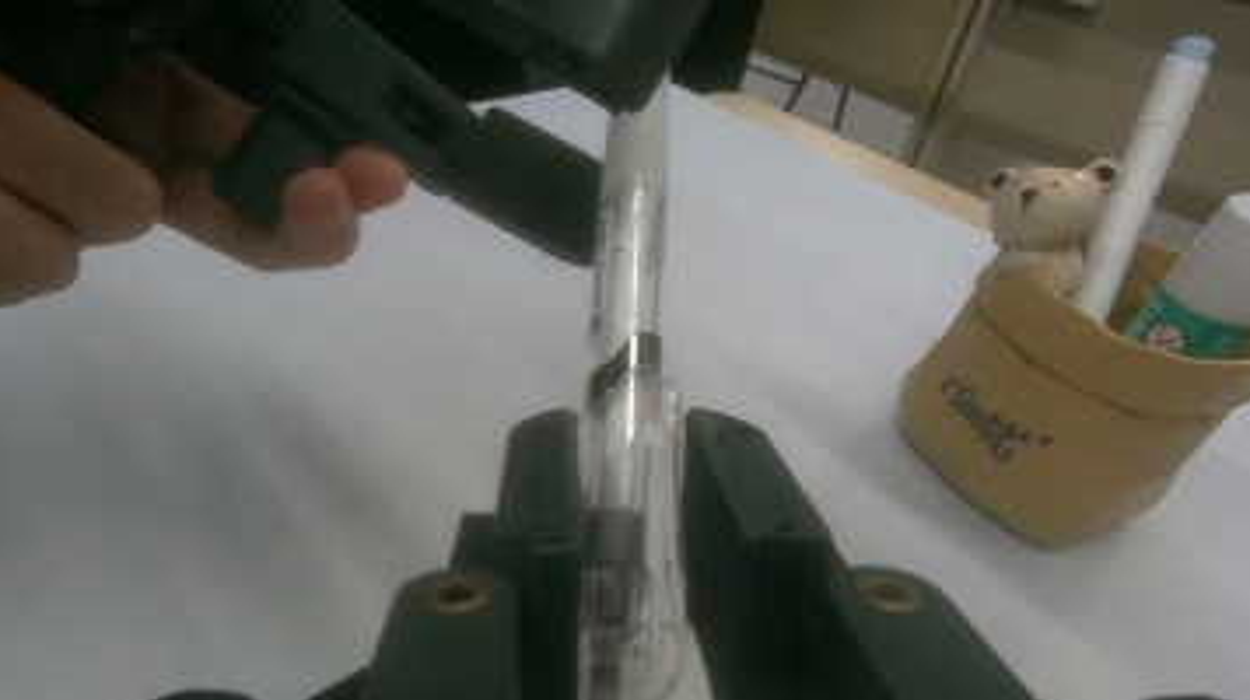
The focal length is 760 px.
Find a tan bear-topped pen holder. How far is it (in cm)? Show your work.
Location: (1055, 414)
Endpoints: (979, 292), (1187, 458)
Size in pixels = √((1187 - 979)² + (458 - 292)²) = 266 px
Physical size ≈ 7.4 cm
Distance from the camera = focal length × physical size / size in pixels = 760 × 7.4 / 266 = 21.1 cm
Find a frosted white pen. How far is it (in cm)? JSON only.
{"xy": [628, 621], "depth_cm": 8.0}
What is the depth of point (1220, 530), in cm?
25.9
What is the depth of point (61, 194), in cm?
15.2
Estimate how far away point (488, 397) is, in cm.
27.6
